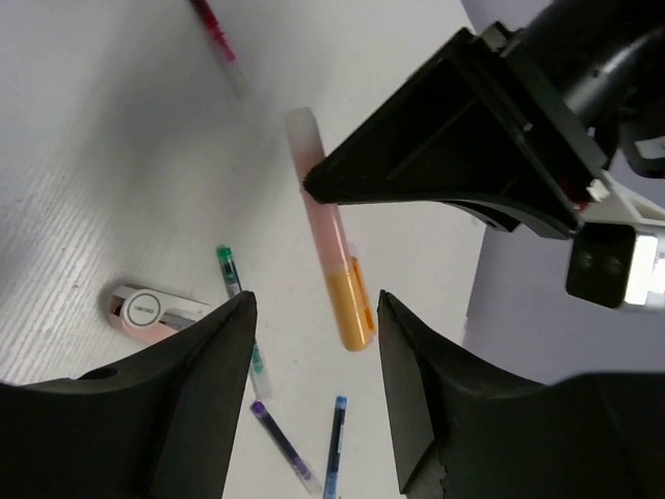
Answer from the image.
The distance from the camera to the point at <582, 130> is 16.8 cm.
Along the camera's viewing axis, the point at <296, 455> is 39.3 cm out.
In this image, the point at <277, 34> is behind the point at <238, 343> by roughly 23.5 cm.
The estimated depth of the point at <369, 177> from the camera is 17.8 cm.
